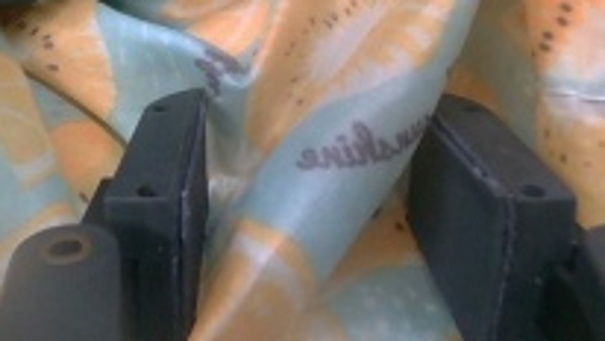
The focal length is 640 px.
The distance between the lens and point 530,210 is 3 inches.
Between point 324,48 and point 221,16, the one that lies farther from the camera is point 221,16.
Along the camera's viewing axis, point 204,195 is 4 inches out.
